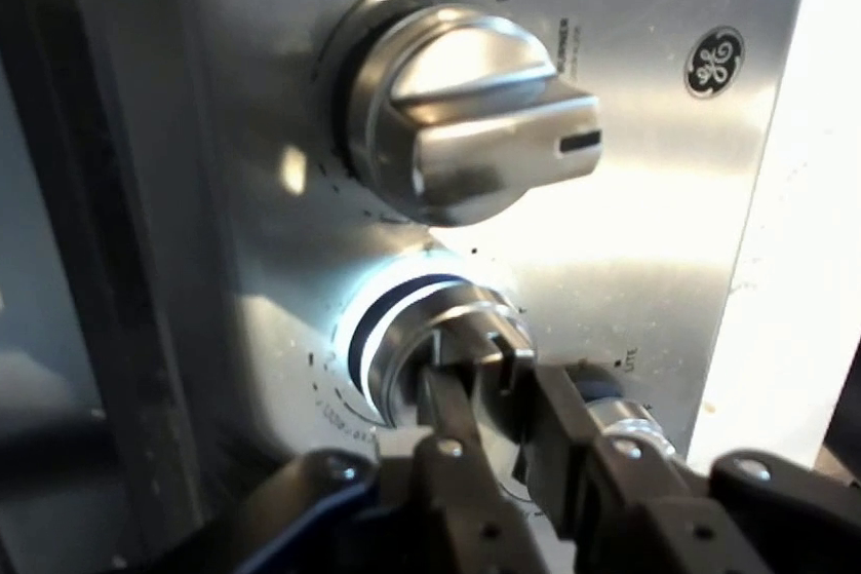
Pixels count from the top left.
depth reading for the neighboring knob at pixel x=473, y=127 (centimeters): 13.1
the neighboring knob at pixel x=473, y=127 grasp width (centimeters): 4.3
